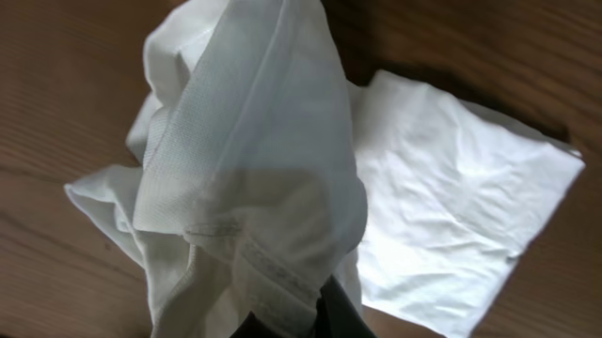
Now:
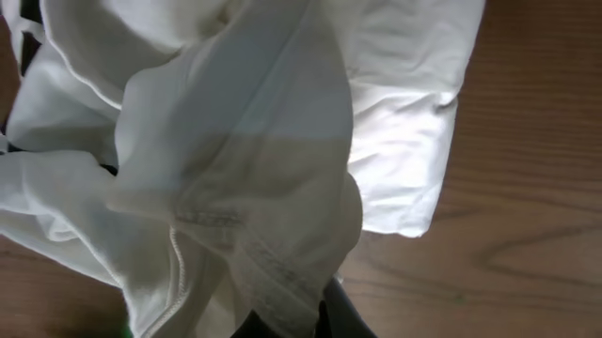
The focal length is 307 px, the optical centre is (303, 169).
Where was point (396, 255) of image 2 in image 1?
out of view
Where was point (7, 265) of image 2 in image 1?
[111, 280]
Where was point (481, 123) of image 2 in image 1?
[531, 274]
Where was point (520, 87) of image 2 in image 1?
[563, 258]
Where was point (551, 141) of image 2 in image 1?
[576, 300]
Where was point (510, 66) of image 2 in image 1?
[559, 242]
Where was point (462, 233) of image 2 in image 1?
out of view
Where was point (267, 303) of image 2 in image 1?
on the gripper
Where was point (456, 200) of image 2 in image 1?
[499, 324]
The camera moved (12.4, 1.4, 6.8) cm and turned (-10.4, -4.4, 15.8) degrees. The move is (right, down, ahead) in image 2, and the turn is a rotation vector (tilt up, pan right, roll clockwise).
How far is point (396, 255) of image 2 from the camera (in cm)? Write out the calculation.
Match in image 1: out of view, so can't triangulate
Depth by eye ≈ 24.3 cm
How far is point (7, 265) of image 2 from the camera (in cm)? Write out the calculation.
Match in image 1: (111, 280)
Lens distortion: small
Corrected for the turn = (111, 280) rotated by (10.4, 4.4, -15.8) degrees = (178, 258)
Parallax in x = 178 − 7 = 171 px
Pixels from centre = 178 − 303 = -125 px
Depth = (focal length × move right − pixels from centre × move ahead) ÷ parallax = (307 × 12.4 − (-125) × 6.8) ÷ 171 = (3806.8 − (-850)) ÷ 171 = 4656.8 ÷ 171 = 27.2 cm
